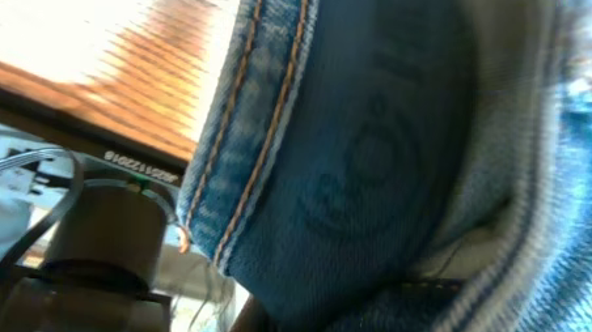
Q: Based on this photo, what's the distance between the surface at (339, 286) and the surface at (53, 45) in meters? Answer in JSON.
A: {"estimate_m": 0.224}
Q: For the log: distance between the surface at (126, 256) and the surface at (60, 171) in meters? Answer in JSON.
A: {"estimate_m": 0.075}
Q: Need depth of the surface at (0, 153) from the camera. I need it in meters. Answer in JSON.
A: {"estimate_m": 0.257}
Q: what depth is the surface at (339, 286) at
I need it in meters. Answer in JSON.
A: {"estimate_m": 0.063}
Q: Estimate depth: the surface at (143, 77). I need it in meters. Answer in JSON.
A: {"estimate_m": 0.239}
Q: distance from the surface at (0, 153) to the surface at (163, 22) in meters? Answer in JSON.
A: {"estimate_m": 0.135}
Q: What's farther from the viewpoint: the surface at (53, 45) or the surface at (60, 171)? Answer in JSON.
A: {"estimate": "surface at (60, 171)"}
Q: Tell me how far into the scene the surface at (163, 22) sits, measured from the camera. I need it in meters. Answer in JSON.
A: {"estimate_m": 0.213}
